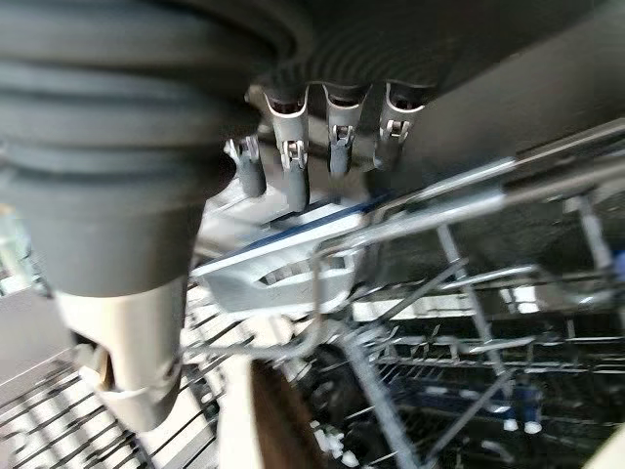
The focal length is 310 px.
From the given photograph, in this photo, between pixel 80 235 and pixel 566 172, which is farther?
pixel 566 172

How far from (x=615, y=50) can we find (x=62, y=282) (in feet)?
0.670

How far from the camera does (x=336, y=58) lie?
2.73 inches

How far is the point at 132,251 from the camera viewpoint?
0.074m

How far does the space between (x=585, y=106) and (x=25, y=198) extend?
20.1 cm

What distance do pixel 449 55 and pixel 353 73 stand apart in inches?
1.07

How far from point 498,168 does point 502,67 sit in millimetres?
45

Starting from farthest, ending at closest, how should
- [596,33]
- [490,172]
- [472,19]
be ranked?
[490,172], [596,33], [472,19]

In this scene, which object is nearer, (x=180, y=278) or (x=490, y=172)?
(x=180, y=278)

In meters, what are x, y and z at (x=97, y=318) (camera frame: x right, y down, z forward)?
(-0.057, 0.019, 0.088)

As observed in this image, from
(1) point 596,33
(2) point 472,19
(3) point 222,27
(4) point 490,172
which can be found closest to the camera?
(3) point 222,27

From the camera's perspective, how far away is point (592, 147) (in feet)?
0.437

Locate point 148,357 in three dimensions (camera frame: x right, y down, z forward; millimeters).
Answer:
(-51, 37, 107)

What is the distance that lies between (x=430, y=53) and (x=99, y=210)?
0.084 metres

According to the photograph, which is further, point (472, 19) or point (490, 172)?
point (490, 172)

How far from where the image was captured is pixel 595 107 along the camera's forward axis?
0.135 metres

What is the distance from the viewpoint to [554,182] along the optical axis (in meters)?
0.101

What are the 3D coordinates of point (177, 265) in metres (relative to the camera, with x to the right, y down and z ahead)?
(-0.036, 0.005, 0.093)

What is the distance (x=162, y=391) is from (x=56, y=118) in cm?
11.5

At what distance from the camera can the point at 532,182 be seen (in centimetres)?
10.6

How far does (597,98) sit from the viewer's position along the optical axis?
0.131m

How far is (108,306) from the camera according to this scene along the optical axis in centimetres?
8.7

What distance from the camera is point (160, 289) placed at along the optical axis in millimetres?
92
